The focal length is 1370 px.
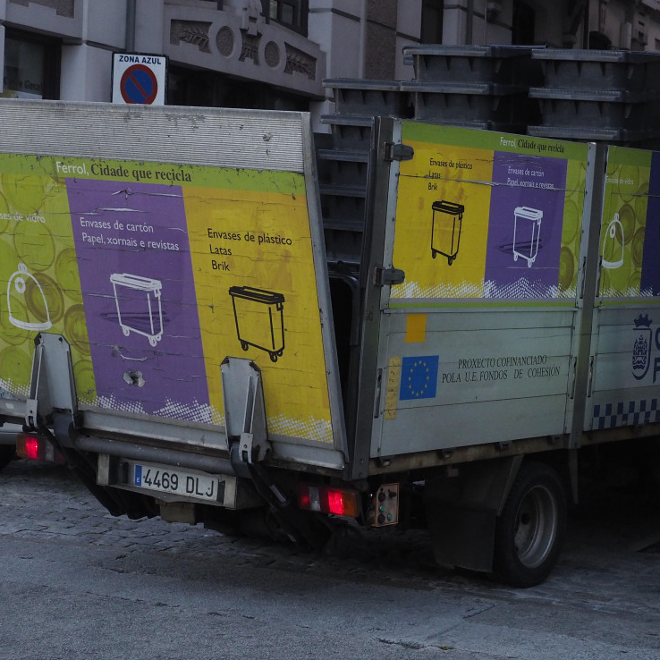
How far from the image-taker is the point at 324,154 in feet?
26.6

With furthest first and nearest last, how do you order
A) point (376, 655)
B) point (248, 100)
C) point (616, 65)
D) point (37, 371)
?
point (248, 100) > point (616, 65) > point (37, 371) > point (376, 655)

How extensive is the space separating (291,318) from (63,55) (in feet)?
30.0

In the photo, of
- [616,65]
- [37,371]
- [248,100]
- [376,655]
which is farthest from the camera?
[248,100]

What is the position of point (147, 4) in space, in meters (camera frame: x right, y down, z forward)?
(-2.02, -3.58, 15.05)

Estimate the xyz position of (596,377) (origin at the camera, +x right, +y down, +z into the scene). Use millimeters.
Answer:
(1537, 276, 7890)

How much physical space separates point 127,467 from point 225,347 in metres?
1.03

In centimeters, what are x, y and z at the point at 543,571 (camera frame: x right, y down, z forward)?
(119, 135, 764)

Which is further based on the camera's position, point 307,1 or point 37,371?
point 307,1

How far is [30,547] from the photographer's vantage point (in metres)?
8.04

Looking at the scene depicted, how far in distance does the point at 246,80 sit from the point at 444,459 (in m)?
10.7

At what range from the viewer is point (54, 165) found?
22.5ft

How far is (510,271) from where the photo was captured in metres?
7.08

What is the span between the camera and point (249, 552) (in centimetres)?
817

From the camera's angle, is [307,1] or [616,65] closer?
[616,65]

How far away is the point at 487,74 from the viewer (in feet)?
29.4

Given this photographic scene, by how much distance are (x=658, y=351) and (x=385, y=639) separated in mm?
3154

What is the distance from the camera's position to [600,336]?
25.9ft

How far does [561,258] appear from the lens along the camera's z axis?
7478mm

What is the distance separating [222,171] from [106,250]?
87 cm

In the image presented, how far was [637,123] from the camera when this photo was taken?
29.3 feet

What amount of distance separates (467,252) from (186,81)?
1000 centimetres

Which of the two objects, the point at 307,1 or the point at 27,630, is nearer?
the point at 27,630
